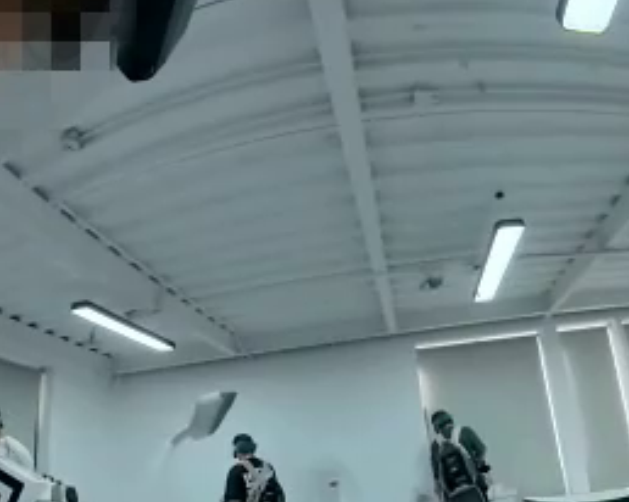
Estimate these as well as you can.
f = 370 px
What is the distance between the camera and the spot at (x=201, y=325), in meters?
Approximately 3.75 metres.
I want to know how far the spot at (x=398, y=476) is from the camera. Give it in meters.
Approximately 3.26 metres.
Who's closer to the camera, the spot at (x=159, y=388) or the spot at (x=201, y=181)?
The spot at (x=201, y=181).
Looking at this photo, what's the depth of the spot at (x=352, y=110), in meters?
Approximately 1.65 metres.
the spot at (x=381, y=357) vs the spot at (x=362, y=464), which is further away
The spot at (x=381, y=357).
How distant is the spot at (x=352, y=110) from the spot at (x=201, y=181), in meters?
Approximately 1.01 metres.
